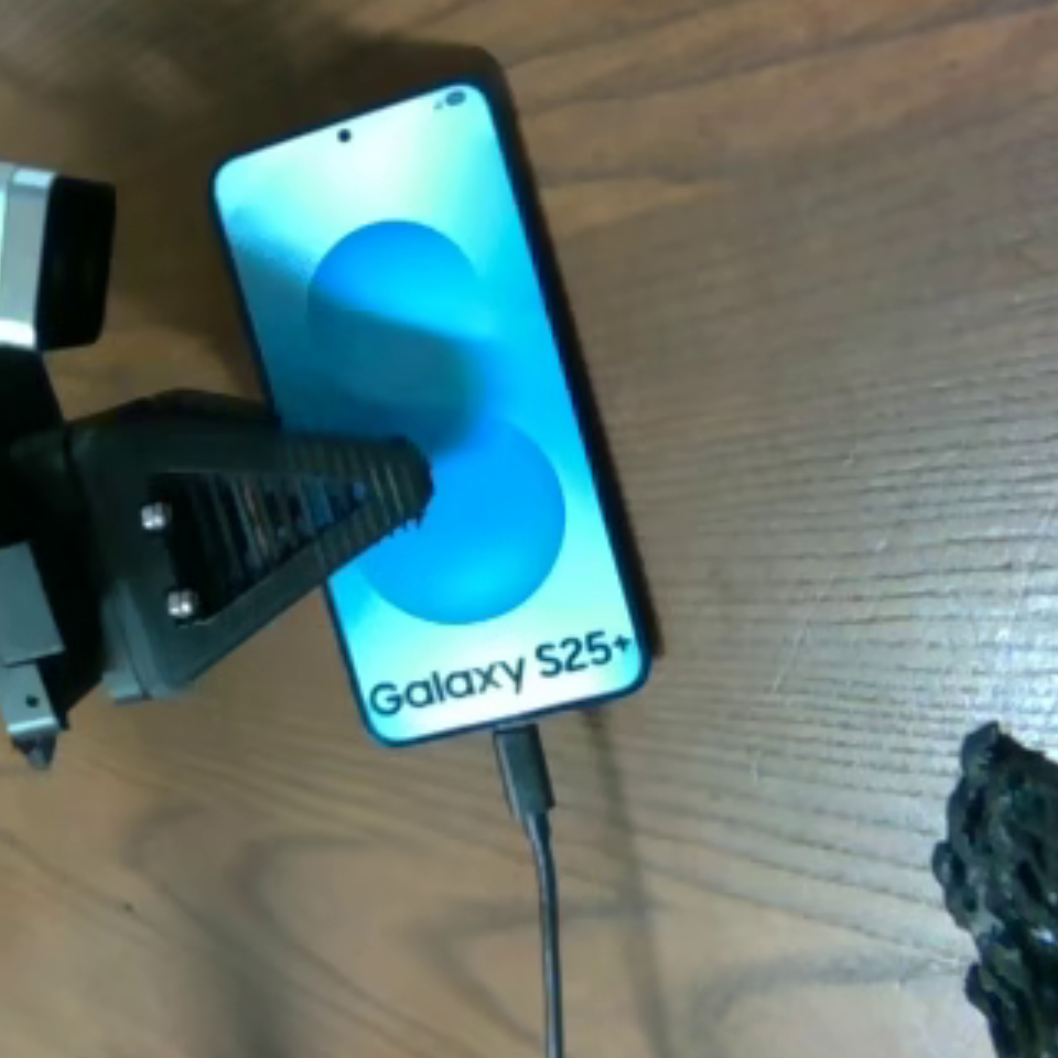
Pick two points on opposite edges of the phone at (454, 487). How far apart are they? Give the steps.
Real span ≈ 16.0 cm
Opposite edges: (351, 120), (520, 719)
Span in the image = √((520 - 351)² + (719 - 120)²) = 622 px
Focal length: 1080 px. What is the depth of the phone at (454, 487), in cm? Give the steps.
Depth = focal length · real span / span in the image = 1080 · 16.0 / 622 = 27.8 cm
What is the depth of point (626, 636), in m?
0.266
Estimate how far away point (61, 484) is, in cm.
24.4
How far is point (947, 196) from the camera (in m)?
0.199
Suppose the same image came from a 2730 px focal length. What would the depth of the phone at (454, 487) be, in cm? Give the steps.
Depth = focal length · real span / span in the image = 2730 · 16.0 / 622 = 70.2 cm
